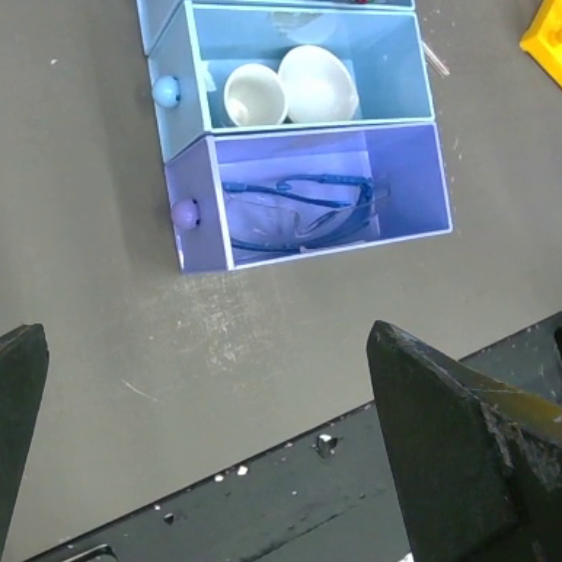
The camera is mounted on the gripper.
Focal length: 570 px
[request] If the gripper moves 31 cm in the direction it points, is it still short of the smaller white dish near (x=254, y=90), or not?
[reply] no
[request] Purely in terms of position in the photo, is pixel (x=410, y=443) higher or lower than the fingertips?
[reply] lower
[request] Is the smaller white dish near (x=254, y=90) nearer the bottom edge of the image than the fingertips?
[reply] no
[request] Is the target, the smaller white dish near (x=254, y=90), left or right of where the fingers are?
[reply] right
